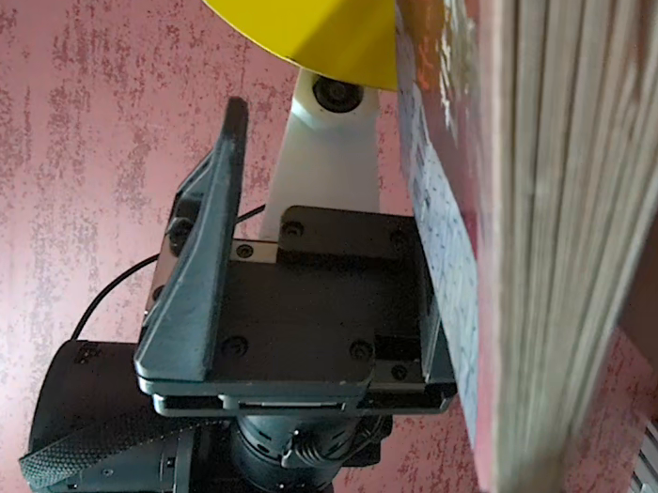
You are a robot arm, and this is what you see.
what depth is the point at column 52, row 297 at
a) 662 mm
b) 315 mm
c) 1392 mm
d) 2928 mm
a)

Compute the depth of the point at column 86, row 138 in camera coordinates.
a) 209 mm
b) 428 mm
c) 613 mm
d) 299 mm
c)

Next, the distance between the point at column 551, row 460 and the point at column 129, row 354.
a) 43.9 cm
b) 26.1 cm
b)

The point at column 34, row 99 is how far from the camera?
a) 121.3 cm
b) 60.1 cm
b)

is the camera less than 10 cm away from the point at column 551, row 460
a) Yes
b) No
a)

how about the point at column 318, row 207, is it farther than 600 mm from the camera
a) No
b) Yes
a)

